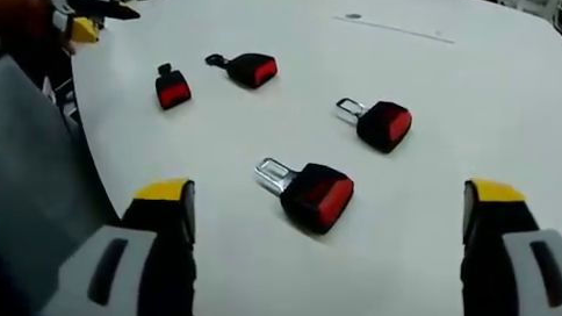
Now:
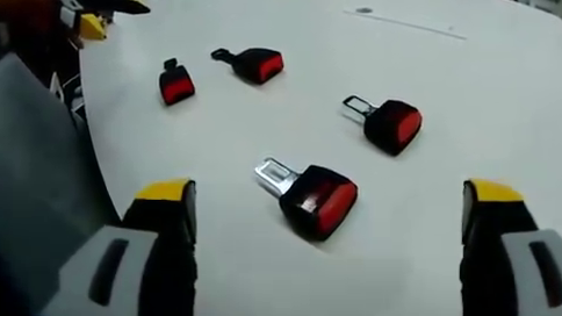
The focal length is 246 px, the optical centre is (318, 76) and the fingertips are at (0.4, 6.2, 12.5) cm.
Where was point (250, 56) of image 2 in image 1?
[244, 61]
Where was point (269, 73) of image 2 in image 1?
[264, 78]
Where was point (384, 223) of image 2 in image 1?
[381, 217]
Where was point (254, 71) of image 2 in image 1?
[249, 76]
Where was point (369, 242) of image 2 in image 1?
[367, 236]
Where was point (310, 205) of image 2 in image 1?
[309, 201]
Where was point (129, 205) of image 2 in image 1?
[128, 205]
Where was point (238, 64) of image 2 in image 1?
[233, 69]
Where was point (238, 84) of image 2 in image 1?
[233, 88]
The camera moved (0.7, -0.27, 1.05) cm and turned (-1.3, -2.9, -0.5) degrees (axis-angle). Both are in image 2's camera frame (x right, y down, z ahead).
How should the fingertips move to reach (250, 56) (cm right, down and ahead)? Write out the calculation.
In image 1: (244, 61)
Lens distortion: small
With the camera's turn undone = (244, 61) rotated by (1.3, 2.9, 0.5) degrees = (257, 55)
Disparity in x = 257 - 250 = 7 px, too small to triangulate
Depth by eye: about 33.8 cm
Right of the camera: about -9.7 cm
Down from the camera: about -2.9 cm
From the fingertips = (right, down, depth) - fingertips = (-9.7, -2.9, 33.8) - (0.4, 6.2, 12.5) = (-10.1, -9.1, 21.3) cm
Between the fingers? no
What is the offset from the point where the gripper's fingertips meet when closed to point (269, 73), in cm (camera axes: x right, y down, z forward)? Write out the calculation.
In image 1: (264, 78)
Lens distortion: small
With the camera's turn undone = (264, 78) rotated by (1.3, 2.9, 0.5) degrees = (277, 72)
Disparity in x = 277 - 269 = 8 px, too small to triangulate
Depth by eye: about 32.9 cm
Right of the camera = (x - centre x) * depth / focal length = (269 - 318) * 32.9 / 246 = -6.6 cm
Down from the camera = (y - centre y) * depth / focal length = (73 - 76) * 32.9 / 246 = -0.4 cm
From the fingertips = (right, down, depth) - fingertips = (-6.6, -0.4, 32.9) - (0.4, 6.2, 12.5) = (-7.0, -6.6, 20.4) cm
Between the fingers? no
